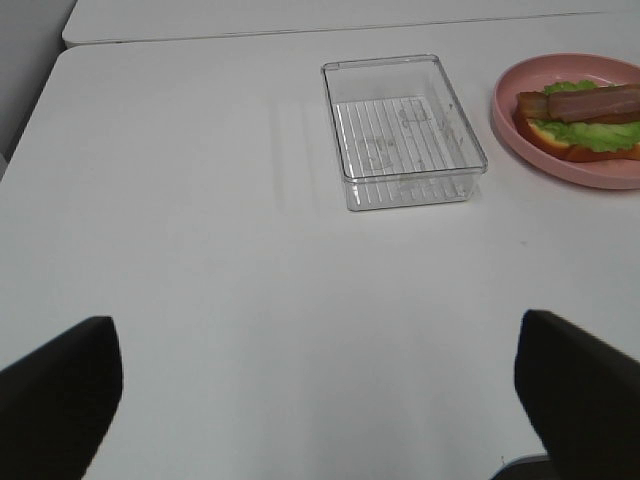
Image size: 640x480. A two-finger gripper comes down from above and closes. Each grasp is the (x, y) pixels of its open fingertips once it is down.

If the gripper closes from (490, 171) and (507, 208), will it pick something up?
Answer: No

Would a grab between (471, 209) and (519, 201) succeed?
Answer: No

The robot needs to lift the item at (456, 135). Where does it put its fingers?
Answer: [[424, 125], [477, 124]]

